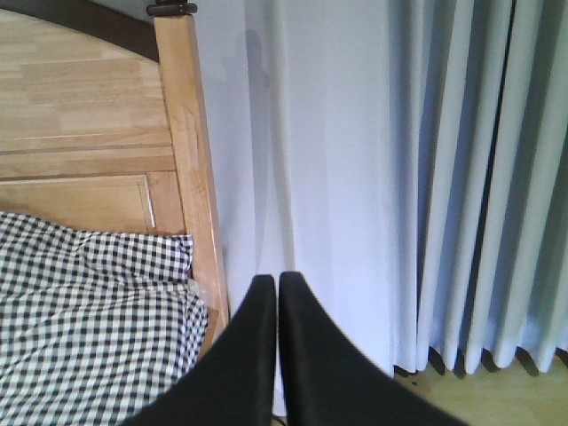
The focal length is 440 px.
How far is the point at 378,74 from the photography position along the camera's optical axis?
0.90m

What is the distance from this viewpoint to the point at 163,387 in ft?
2.20

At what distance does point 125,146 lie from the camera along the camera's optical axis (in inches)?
34.34

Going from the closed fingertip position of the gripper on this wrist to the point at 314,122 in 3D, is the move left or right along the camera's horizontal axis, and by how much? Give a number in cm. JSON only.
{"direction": "right", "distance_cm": 8.4}

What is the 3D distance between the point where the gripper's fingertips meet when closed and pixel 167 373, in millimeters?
638

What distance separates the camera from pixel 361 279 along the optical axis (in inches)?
40.31

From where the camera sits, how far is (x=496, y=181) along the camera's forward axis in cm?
103.9

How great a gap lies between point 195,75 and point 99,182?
0.30 m

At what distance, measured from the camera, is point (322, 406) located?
0.06 m

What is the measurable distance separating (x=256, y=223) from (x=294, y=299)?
933 millimetres

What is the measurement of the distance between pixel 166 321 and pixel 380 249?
503mm

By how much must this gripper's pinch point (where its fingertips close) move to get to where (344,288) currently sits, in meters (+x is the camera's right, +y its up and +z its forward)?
(0.162, -0.194, 0.912)

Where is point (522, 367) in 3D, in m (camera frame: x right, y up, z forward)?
(0.722, -0.512, 1.303)

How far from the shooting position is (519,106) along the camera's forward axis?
98.5 centimetres

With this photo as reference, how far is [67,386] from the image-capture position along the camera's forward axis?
65.8 centimetres

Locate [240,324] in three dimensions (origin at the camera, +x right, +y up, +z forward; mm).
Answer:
(-7, -27, 90)

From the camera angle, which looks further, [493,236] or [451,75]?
[493,236]

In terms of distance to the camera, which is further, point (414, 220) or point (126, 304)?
point (414, 220)

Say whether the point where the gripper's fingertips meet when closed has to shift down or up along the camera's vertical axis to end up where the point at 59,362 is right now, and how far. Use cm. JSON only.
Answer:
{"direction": "down", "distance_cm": 23.4}

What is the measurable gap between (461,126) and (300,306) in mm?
1059

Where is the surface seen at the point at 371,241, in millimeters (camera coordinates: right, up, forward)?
(218, -110, 1002)

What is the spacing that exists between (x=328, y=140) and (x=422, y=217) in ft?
1.12

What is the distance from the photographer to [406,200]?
1074 mm

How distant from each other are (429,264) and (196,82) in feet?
2.40

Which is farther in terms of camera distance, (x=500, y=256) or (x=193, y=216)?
(x=500, y=256)

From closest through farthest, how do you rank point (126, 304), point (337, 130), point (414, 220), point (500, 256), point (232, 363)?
1. point (232, 363)
2. point (126, 304)
3. point (337, 130)
4. point (414, 220)
5. point (500, 256)

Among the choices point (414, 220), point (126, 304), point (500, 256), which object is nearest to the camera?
point (126, 304)
